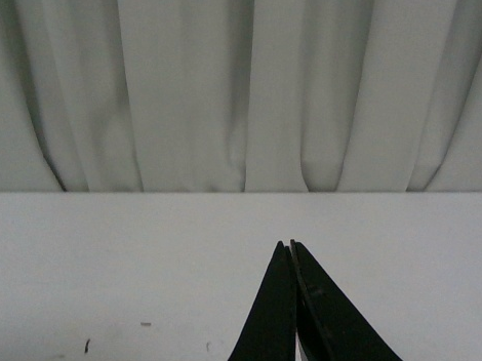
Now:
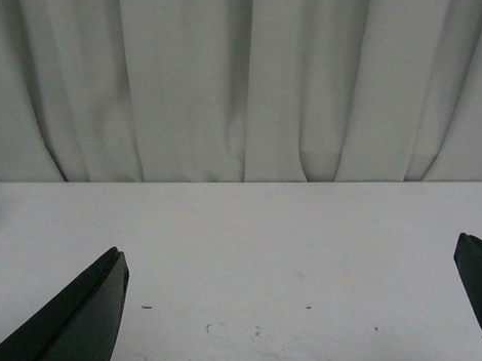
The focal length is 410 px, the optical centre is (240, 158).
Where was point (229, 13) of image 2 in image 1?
[229, 24]
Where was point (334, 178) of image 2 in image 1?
[336, 189]
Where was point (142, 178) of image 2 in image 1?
[141, 189]
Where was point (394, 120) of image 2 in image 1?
[397, 131]
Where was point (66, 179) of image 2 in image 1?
[64, 190]
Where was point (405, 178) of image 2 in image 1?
[408, 189]
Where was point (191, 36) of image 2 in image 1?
[191, 46]
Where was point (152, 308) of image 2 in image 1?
[151, 324]
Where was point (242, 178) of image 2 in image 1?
[243, 189]
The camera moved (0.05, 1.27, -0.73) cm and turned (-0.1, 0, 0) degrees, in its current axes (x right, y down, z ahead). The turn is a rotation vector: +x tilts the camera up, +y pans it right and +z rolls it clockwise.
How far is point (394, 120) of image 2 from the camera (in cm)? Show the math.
Match in image 1: (397, 131)
Lens distortion: small
With the camera's turn undone = (397, 131) rotated by (0.1, 0, 0) degrees = (397, 130)
Parallax in y = 130 - 120 = 10 px
Pixels from centre = 130 - 158 = -28 px
Depth = (focal length × move down - pixels from centre × move ahead) / parallax = (410 × 1.27 - (-28) × (-0.73)) / 10 = (520.7 - 20.44) / 10 = 500.26 / 10 = 50.0 cm
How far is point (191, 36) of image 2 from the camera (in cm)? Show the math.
Match in image 1: (191, 46)
Lens distortion: small
With the camera's turn undone = (191, 46) rotated by (0.1, 0, 0) degrees = (191, 45)
Parallax in y = 45 - 36 = 9 px, too small to triangulate
Depth ≈ 45.4 cm
